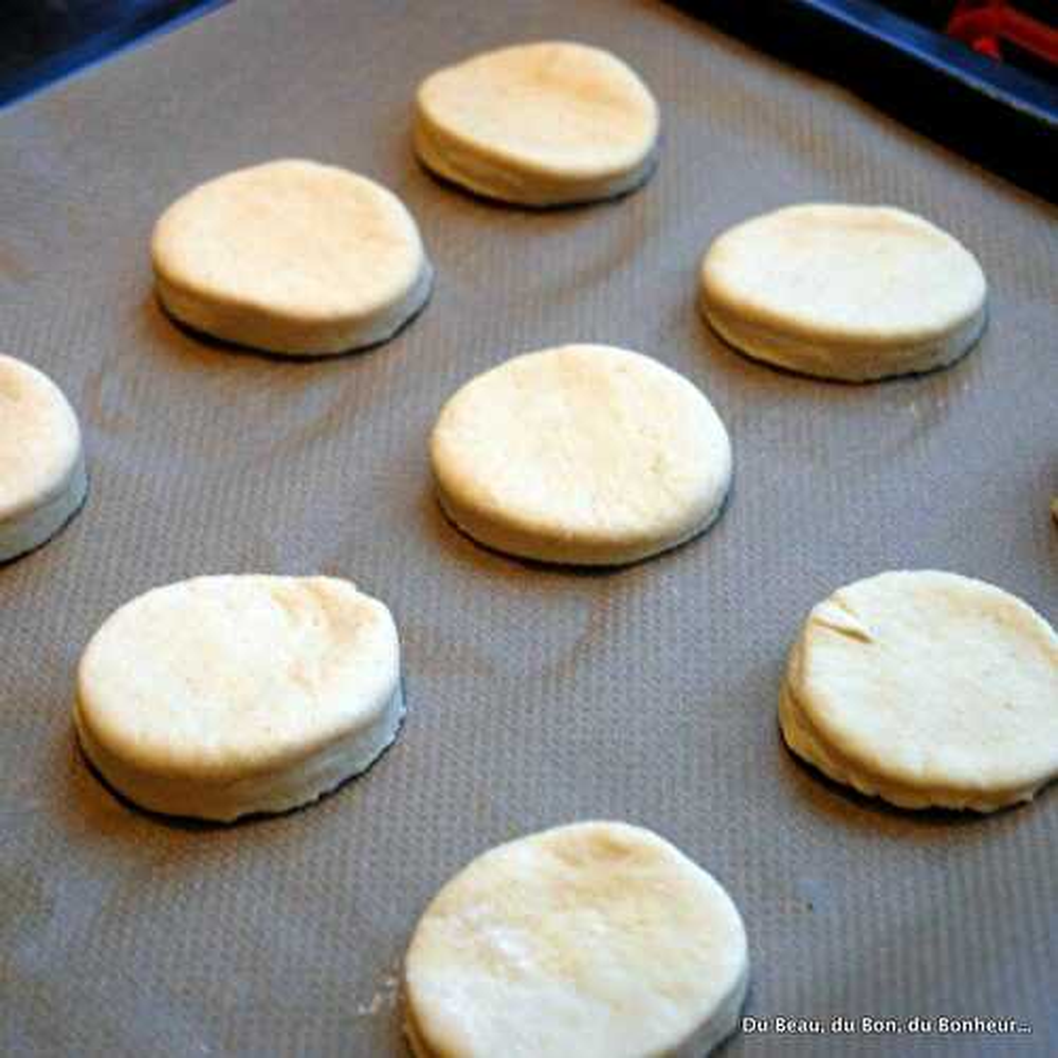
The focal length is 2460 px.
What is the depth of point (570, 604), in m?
0.517
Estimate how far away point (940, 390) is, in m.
0.563
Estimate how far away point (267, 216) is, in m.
0.591
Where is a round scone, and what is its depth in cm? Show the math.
Pixel: (240, 695)
Edges: (75, 720), (396, 665)
Size in the image = √((396 - 75)² + (720 - 665)²) = 326 px
Physical size ≈ 6.4 cm
Depth = focal length · physical size / size in the image = 2460 · 6.4 / 326 = 48.3 cm
